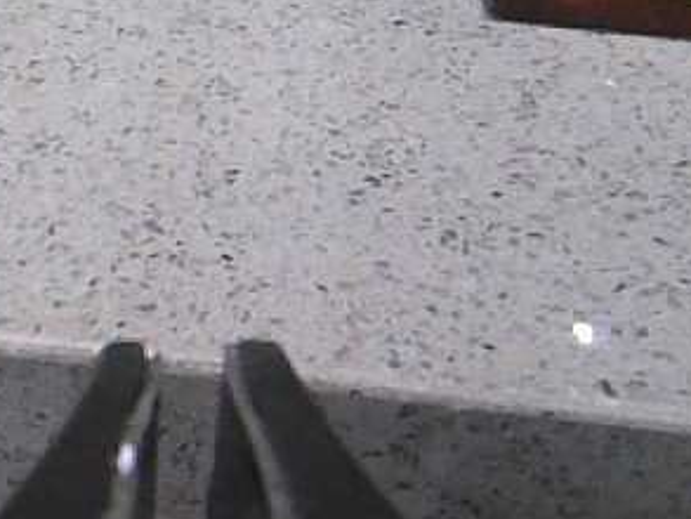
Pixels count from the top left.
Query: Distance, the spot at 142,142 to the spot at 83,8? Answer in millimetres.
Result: 53
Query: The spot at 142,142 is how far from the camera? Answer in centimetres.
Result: 22.5
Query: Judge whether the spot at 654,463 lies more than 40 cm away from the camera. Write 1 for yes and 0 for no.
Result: 0
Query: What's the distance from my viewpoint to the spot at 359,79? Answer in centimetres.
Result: 25.2
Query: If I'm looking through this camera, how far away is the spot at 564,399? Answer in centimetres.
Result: 19.3
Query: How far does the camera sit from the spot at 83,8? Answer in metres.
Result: 0.259
